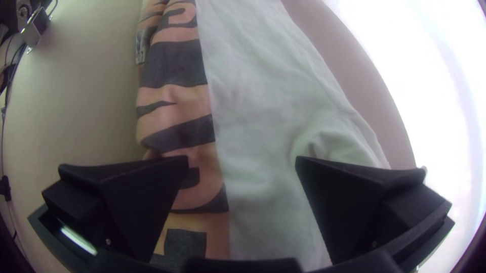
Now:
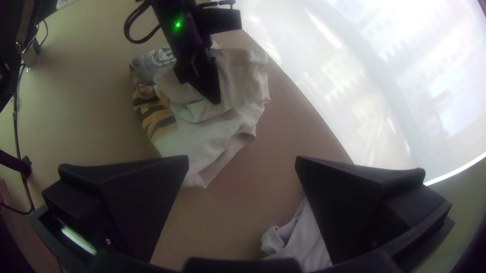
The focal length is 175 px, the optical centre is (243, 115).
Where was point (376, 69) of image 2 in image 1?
out of view
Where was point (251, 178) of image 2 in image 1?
out of view
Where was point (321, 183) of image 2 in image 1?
on the gripper
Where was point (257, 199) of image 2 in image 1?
out of view
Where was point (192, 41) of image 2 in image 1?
out of view
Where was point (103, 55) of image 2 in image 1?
[106, 49]
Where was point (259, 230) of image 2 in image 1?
out of view
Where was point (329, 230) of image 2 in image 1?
on the gripper
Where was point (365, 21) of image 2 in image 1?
out of view
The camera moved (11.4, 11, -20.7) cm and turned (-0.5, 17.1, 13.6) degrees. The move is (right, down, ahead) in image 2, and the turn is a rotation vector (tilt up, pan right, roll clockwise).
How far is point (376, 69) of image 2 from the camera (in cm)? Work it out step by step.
In image 1: out of view, so can't triangulate
Depth ≈ 43.5 cm
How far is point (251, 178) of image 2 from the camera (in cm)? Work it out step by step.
In image 1: out of view, so can't triangulate
Depth ≈ 32.6 cm
